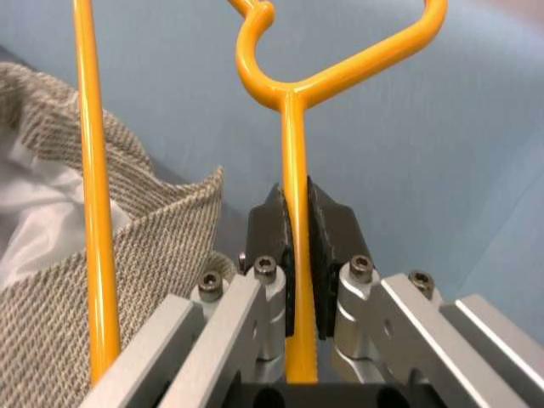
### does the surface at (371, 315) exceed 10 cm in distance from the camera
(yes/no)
no

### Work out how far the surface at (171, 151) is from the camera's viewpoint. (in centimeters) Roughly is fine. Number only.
60

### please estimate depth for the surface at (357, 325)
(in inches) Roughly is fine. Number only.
3

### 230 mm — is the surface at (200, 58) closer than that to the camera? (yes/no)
no

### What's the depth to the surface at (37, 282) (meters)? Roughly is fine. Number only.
0.19

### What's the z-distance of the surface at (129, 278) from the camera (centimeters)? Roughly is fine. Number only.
22

